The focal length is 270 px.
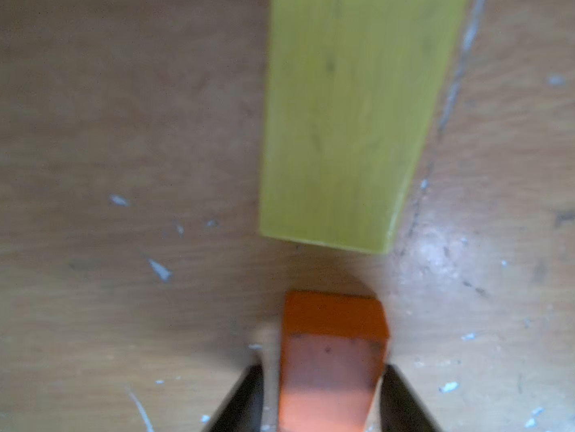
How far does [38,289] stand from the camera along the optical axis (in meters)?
0.086

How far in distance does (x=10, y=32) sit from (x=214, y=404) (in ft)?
0.375

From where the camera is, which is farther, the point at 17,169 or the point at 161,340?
the point at 161,340

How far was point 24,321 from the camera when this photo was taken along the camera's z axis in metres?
0.093

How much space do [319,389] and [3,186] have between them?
0.093 m

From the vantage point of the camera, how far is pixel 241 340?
90mm

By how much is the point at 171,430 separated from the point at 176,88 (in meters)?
0.126

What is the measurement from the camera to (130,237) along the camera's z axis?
76mm

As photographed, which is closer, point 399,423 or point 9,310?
point 399,423

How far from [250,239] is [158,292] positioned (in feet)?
0.111

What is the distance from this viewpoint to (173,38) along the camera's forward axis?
0.180ft

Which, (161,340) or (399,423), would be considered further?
(161,340)

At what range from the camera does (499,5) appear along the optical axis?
47 millimetres

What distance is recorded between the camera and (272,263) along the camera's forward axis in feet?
0.249

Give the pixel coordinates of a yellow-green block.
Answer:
(352, 106)

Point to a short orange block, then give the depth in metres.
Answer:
(332, 359), 0.071 metres

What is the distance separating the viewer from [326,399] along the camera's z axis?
0.078 meters

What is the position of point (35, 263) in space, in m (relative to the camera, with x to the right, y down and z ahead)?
(-0.069, 0.012, 0.082)

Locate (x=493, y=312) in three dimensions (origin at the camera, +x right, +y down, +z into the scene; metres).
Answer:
(0.064, 0.028, 0.077)
